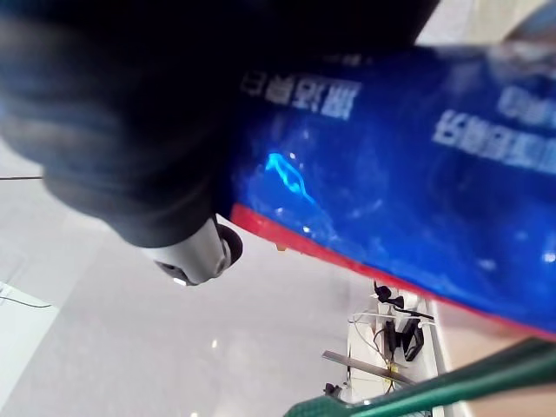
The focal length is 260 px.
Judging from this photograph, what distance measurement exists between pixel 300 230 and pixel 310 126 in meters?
0.027

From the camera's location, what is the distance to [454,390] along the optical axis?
115mm

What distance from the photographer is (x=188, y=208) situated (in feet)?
0.247

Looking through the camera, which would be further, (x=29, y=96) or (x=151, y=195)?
(x=151, y=195)

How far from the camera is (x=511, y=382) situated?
9.2cm

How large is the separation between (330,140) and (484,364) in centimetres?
11.0

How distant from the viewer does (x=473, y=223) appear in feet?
0.170

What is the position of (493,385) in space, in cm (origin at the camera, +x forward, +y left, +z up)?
(9.7, -8.4, -6.2)

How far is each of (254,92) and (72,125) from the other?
0.130ft

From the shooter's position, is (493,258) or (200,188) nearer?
(493,258)

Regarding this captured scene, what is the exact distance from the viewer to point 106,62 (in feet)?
0.144

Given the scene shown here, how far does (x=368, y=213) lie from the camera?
6.1 cm

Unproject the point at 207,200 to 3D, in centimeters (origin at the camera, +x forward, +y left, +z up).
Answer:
(8.0, 1.9, 0.6)

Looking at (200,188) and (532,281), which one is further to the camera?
(200,188)

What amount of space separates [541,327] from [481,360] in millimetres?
75

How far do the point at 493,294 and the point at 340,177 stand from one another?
0.130 ft

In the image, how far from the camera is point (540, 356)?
0.083 m

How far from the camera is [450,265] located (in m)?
0.057

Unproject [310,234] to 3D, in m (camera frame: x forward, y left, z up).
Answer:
(0.072, -0.011, -0.004)

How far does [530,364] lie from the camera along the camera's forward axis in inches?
3.37
